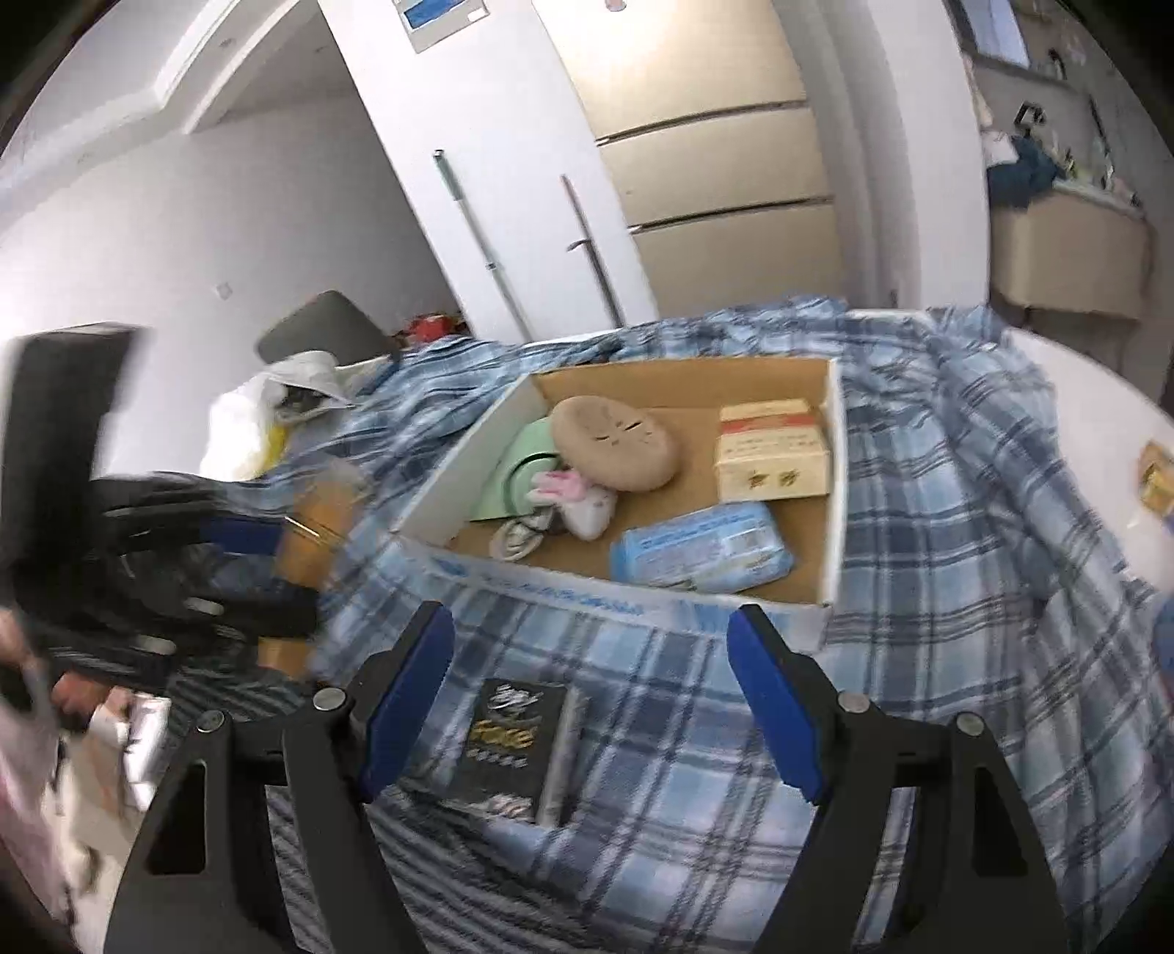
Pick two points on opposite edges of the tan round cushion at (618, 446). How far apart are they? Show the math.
Real span: about 7.8 cm
Endpoints: (550, 423), (677, 466)
Apparent span = sqrt((677 - 550)^2 + (466 - 423)^2) = 134 px
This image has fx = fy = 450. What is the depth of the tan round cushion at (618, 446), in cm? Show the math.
Depth = focal length * real span / apparent span = 450 * 7.8 / 134 = 26.2 cm
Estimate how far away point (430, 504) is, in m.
0.284
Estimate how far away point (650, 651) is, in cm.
19.9
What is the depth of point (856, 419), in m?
0.258
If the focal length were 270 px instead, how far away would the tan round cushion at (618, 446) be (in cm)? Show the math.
Depth = focal length * real span / apparent span = 270 * 7.8 / 134 = 15.7 cm
